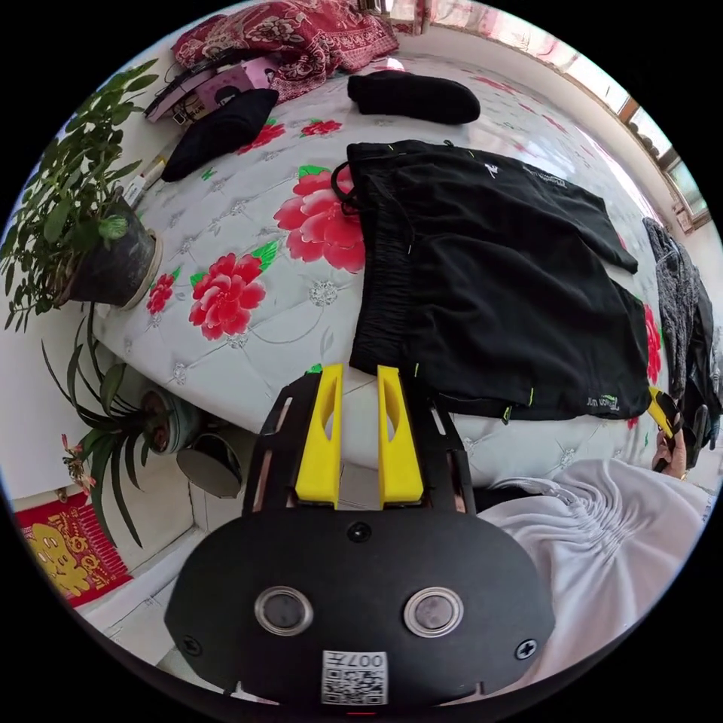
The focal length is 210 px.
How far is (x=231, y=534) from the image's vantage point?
41 mm

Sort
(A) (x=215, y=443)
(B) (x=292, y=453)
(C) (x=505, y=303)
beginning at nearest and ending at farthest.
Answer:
(B) (x=292, y=453) < (C) (x=505, y=303) < (A) (x=215, y=443)

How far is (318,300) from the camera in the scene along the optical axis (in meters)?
0.22

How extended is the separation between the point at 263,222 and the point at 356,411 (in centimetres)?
27.4

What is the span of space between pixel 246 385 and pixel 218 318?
9.5 cm

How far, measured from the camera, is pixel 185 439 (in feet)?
2.06

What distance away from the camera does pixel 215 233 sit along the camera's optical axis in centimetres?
23.5

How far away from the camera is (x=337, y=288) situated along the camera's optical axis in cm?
22.1

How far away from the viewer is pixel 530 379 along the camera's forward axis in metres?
0.20

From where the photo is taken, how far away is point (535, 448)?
0.20 metres

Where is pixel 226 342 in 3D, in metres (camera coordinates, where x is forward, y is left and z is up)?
(0.221, 0.164, 0.030)

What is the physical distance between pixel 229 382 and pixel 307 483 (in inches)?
8.27

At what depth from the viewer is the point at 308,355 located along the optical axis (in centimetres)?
21.5

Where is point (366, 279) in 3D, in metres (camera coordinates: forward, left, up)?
(0.216, -0.003, 0.095)

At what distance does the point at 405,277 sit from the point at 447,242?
0.06 meters

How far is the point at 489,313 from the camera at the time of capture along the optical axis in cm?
19.3

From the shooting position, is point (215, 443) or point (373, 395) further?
point (215, 443)

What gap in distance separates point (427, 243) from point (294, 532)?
0.826 feet

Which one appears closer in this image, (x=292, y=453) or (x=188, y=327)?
(x=292, y=453)

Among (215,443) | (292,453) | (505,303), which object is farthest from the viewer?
(215,443)

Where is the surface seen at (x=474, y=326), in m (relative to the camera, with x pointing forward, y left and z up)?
(0.192, -0.110, 0.041)

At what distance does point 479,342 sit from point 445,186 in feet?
0.66
